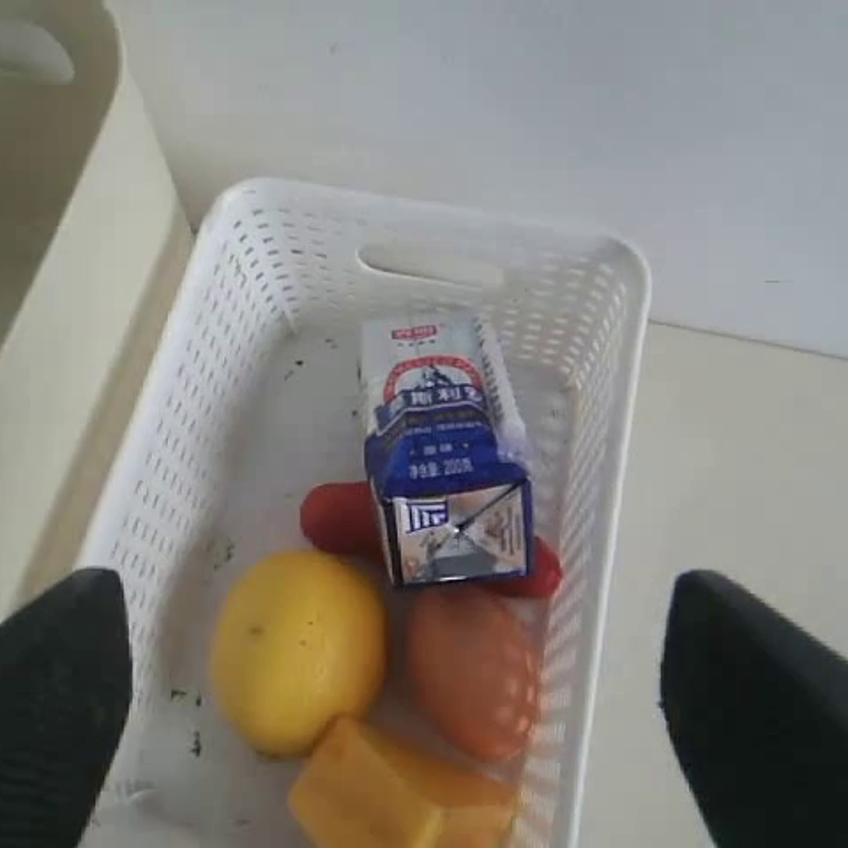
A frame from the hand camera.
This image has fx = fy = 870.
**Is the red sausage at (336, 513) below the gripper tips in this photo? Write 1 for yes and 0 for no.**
0.

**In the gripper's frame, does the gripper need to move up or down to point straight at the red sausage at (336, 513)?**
Down.

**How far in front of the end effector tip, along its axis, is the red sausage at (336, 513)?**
17.1 cm.

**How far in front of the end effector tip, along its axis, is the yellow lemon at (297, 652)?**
11.7 cm.

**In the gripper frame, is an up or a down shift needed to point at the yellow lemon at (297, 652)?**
Down.

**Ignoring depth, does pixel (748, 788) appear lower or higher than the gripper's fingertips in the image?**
Lower.

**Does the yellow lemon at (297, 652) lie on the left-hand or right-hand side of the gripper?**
Left.

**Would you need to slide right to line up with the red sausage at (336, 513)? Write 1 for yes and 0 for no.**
0

